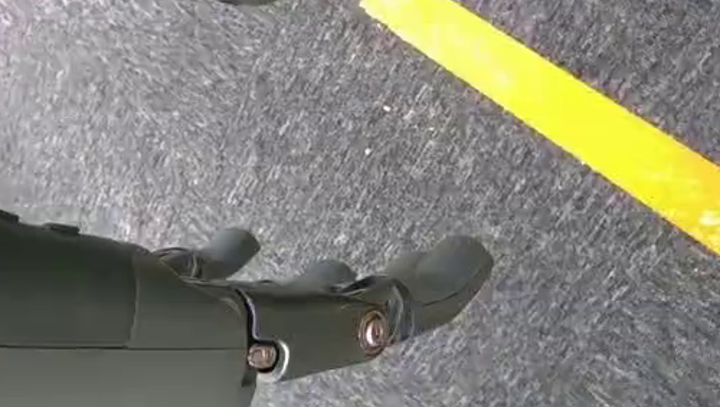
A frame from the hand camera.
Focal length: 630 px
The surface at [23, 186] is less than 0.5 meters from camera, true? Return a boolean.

false

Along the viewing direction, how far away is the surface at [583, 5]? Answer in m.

about 0.57 meters

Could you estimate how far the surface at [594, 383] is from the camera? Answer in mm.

about 644 millimeters

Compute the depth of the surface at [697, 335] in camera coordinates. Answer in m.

about 0.59 meters

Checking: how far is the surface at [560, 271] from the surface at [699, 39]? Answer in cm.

about 25 centimeters

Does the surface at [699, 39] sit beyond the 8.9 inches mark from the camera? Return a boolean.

true

